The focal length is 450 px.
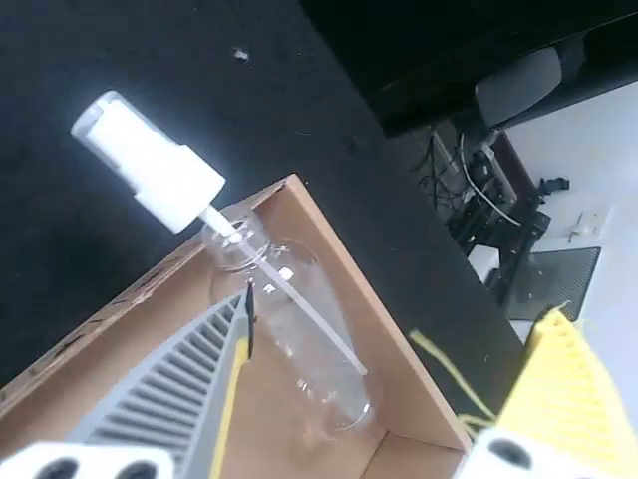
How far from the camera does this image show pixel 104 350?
17.7 cm

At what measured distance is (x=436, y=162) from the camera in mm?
1398

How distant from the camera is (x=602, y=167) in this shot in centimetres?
128.1

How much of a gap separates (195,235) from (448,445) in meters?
0.160

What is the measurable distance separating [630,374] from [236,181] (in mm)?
962

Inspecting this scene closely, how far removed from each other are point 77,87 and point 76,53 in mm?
15

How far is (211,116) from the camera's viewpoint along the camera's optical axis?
0.218m

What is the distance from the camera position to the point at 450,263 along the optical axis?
0.975 ft

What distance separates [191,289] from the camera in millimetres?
199

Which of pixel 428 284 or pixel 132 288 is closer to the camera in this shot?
pixel 132 288

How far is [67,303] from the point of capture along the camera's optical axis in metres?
0.173

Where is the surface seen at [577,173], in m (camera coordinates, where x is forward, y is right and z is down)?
(1.343, 0.796, -0.177)

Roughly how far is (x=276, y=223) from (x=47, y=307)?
9.2 centimetres

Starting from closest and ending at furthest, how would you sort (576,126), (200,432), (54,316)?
(200,432) → (54,316) → (576,126)

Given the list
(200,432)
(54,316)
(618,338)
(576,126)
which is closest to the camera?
(200,432)

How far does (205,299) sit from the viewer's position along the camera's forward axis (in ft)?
0.661

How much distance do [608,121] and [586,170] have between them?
14.6 cm

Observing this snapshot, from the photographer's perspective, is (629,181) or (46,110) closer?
(46,110)

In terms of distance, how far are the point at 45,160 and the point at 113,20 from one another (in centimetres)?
7.1

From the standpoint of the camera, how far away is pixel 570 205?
1354mm

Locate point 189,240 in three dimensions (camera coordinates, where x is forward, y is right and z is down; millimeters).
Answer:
(192, -50, 3)

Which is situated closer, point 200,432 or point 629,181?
point 200,432

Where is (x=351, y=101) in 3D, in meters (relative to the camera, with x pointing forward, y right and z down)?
(0.272, 0.026, -0.079)
